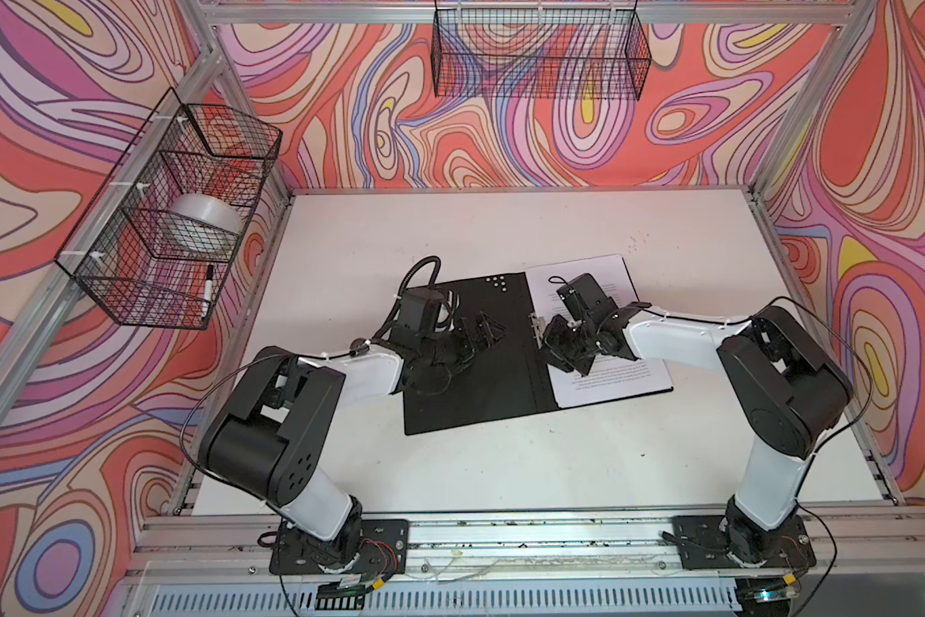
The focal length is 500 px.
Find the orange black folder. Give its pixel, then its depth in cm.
(513, 379), 91.6 cm
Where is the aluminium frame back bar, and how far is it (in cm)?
(609, 13), 90.4 cm
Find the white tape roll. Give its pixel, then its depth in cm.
(201, 225), 70.9 cm
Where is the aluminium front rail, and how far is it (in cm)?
(168, 546), 75.7 cm
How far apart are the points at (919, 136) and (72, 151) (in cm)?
124.1
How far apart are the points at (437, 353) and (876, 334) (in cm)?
78.4
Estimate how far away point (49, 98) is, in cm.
62.1
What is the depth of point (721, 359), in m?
0.52
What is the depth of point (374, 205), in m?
1.25
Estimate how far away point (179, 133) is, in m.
0.82
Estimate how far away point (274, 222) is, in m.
1.23
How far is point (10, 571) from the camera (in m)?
0.56
